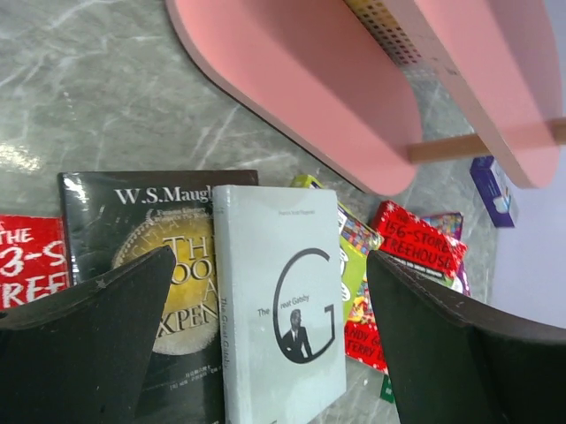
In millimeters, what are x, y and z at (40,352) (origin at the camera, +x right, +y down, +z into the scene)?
(-49, 28, 69)

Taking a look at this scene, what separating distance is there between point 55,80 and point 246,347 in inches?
9.31

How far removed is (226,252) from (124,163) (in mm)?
107

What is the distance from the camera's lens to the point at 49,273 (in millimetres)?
223

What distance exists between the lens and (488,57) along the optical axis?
0.796ft

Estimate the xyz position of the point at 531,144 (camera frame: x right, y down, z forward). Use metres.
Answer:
(0.226, -0.063, 0.310)

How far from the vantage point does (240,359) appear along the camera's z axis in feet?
0.846

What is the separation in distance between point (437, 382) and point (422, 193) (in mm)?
527

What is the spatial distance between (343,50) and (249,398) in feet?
1.203

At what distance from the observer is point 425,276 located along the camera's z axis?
0.450 meters

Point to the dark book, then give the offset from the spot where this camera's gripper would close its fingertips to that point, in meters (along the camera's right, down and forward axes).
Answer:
(159, 230), offset (-0.082, -0.006, 0.100)

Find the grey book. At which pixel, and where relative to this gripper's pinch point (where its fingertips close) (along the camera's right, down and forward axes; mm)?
(283, 309), offset (7, 63, 145)

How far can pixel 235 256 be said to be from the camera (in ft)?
0.848

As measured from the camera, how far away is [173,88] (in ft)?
0.969

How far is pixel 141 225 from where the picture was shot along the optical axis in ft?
0.795

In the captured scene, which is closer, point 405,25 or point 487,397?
point 487,397

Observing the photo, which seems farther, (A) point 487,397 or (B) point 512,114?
(B) point 512,114

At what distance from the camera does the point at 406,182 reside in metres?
0.481

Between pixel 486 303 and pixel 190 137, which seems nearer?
pixel 190 137
